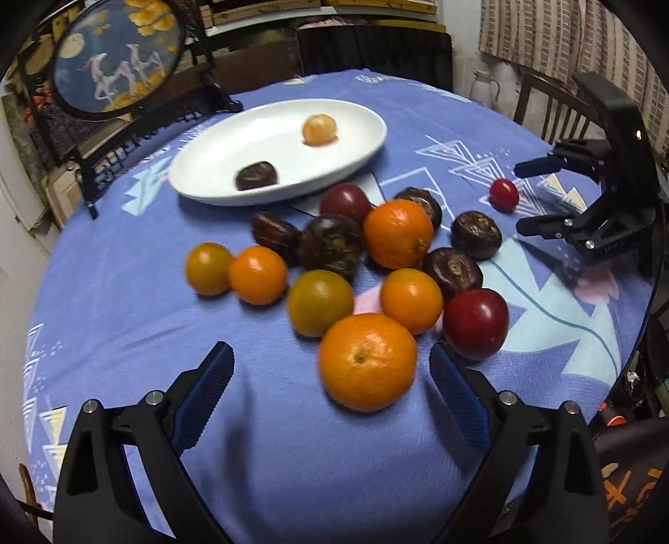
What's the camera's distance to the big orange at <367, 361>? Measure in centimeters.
about 9.8 cm
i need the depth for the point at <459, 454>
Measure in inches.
about 3.7 in
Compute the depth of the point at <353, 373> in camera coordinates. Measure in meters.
about 0.098 m
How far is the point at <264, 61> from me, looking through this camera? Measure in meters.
about 0.871 m
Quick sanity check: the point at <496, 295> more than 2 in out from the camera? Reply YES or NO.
YES
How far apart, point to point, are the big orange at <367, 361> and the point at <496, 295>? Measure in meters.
about 0.078 m
